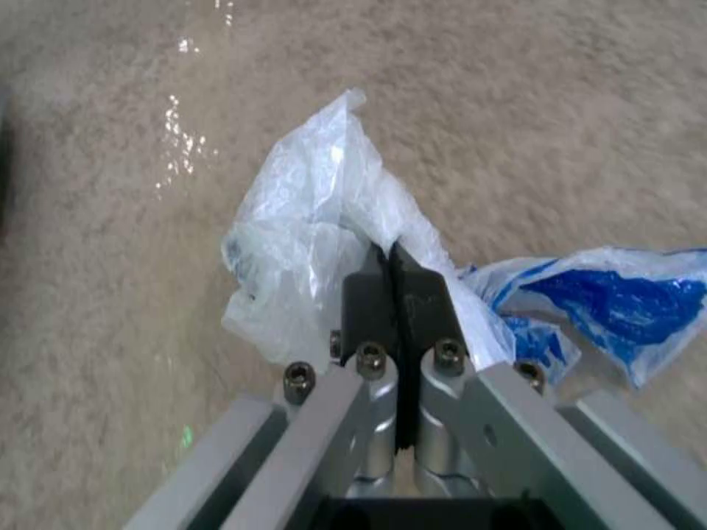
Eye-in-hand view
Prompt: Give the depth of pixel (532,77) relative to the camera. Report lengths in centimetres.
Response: 19.7 centimetres.

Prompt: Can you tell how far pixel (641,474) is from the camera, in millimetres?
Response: I'd say 64 millimetres.

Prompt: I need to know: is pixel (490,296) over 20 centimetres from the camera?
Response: no

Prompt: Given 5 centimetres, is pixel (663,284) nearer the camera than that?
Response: no

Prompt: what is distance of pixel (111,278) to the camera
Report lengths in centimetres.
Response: Pixel (111,278) sits about 19.4 centimetres away.

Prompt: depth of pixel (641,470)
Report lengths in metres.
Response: Close to 0.064 metres.

